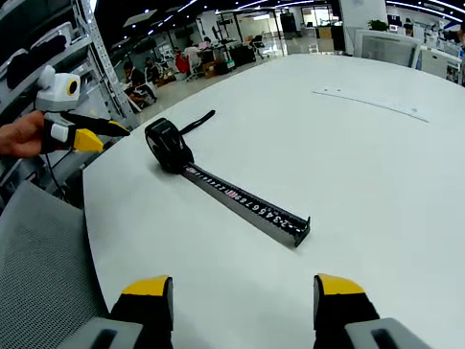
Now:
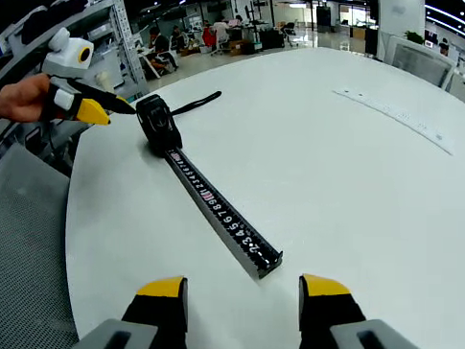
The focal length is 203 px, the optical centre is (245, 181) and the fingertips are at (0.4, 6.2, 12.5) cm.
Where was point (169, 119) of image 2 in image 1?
[179, 138]
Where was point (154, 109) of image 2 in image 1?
[165, 130]
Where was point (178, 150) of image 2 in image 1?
[192, 164]
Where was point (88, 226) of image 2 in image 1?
[115, 247]
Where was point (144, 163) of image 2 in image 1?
[159, 182]
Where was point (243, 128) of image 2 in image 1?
[244, 137]
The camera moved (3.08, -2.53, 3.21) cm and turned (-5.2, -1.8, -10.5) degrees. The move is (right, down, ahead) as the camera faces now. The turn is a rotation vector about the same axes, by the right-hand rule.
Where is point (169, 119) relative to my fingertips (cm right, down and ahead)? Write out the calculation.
Match in image 1: (179, 138)
Lens distortion: too large to triangulate
Depth by eye ~ 27.2 cm
Right of the camera ~ -11.1 cm
Down from the camera ~ -9.1 cm
Offset = (right, down, depth) - fingertips = (-11.1, -9.1, 27.2) - (0.4, 6.2, 12.5) = (-11.5, -15.3, 14.7) cm
Is that point where the fingertips would close? no
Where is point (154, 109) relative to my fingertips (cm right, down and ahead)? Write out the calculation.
Match in image 1: (165, 130)
Lens distortion: too large to triangulate
Depth by eye ~ 26.1 cm
Right of the camera ~ -13.2 cm
Down from the camera ~ -10.4 cm
Offset = (right, down, depth) - fingertips = (-13.2, -10.4, 26.1) - (0.4, 6.2, 12.5) = (-13.6, -16.6, 13.6) cm
Is that point where the fingertips would close? no
